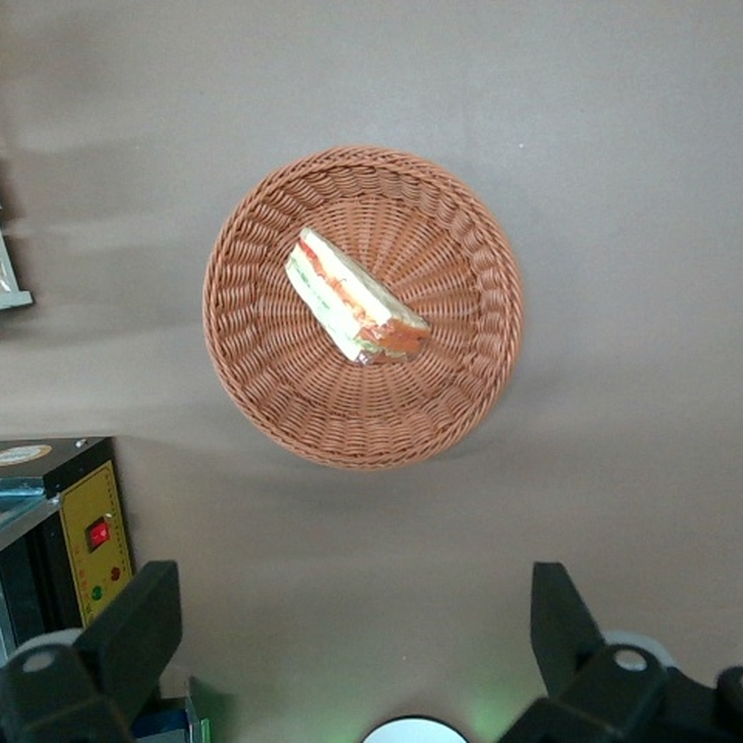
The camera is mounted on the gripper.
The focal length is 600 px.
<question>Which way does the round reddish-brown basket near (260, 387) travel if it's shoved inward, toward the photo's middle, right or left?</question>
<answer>Right</answer>
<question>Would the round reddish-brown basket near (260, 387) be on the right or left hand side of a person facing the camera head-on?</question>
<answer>Right</answer>
